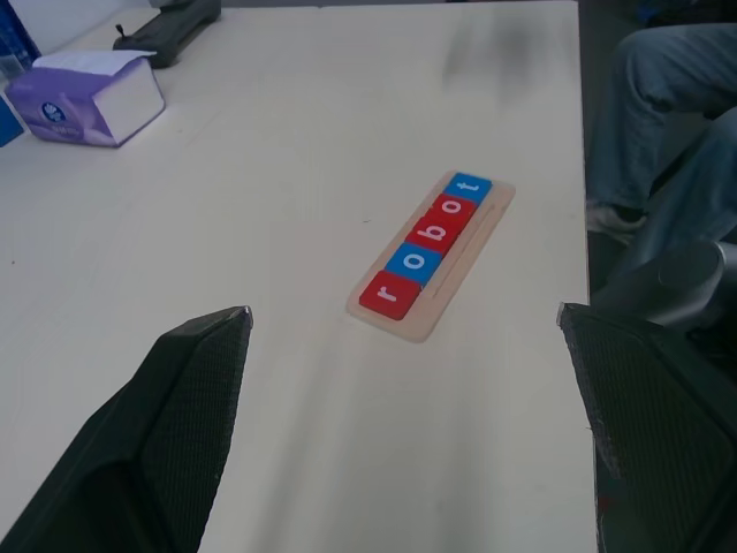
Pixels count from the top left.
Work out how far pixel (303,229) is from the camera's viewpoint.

approximately 35 centimeters

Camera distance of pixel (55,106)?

approximately 45 centimeters

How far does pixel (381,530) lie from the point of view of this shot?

approximately 21 centimeters

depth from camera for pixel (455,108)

approximately 45 centimeters

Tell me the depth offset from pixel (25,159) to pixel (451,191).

approximately -11 centimeters

